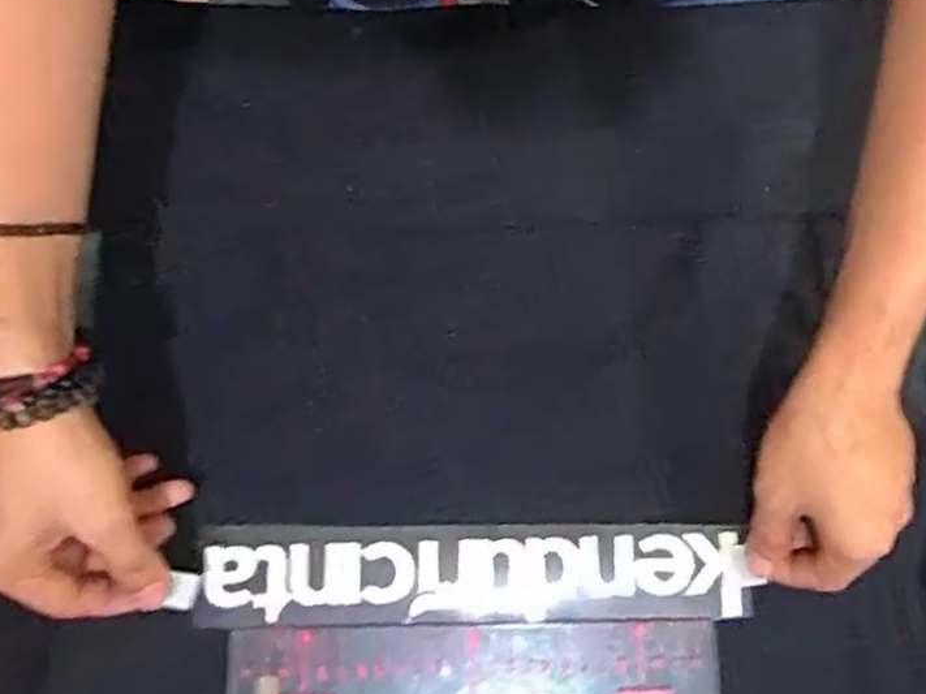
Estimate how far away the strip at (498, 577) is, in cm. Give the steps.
Endpoints: (171, 577), (756, 577)
Physical size ≈ 32.0 cm
Size in pixels = 756 − 171 = 585 px
Focal length ≈ 870 px
Depth = focal length × physical size / size in pixels = 870 × 32.0 / 585 = 47.6 cm
